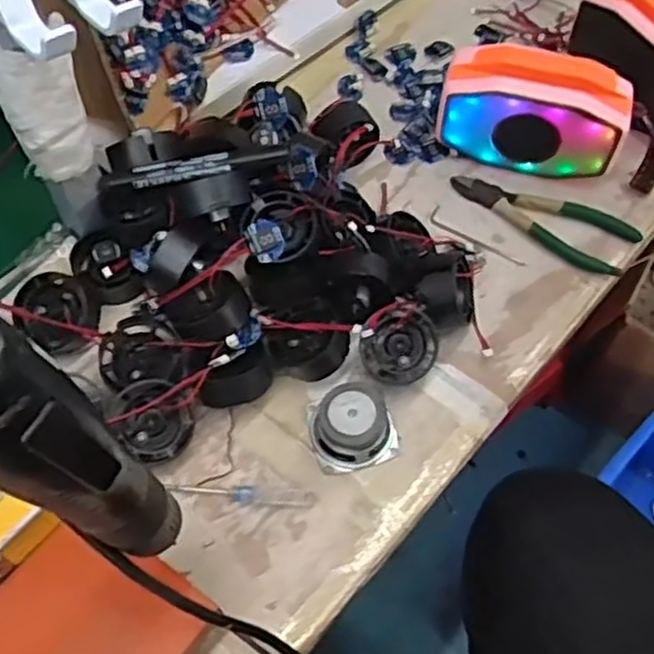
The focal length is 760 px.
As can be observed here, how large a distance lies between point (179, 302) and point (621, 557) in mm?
371

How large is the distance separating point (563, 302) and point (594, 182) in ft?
0.39

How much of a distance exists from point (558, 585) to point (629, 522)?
0.09 metres

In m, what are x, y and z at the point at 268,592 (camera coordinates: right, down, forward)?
(-0.035, 0.161, 0.463)

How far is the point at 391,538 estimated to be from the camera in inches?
18.80

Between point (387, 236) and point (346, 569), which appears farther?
point (387, 236)

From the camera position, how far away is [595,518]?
57.5cm

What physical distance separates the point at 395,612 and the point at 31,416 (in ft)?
3.31

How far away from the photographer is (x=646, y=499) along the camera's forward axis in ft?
3.98

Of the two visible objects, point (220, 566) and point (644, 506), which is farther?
point (644, 506)

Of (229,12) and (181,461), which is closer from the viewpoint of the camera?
(181,461)

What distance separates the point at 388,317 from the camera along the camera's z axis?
52.0 centimetres

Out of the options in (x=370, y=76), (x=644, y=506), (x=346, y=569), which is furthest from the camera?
(x=644, y=506)

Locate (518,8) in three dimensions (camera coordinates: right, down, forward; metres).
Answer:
(0.187, -0.311, 0.729)

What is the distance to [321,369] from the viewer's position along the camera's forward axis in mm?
522

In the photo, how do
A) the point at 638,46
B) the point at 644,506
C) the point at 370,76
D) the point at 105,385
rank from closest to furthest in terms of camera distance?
the point at 105,385 → the point at 638,46 → the point at 370,76 → the point at 644,506

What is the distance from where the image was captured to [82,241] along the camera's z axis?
1.847 feet

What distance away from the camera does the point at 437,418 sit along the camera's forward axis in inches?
20.35

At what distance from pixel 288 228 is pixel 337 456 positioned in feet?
0.53

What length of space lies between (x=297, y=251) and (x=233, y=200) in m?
0.06

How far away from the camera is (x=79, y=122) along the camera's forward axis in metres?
0.49

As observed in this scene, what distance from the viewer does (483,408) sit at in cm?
52.0

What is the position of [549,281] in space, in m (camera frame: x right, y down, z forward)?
(0.170, -0.035, 0.570)
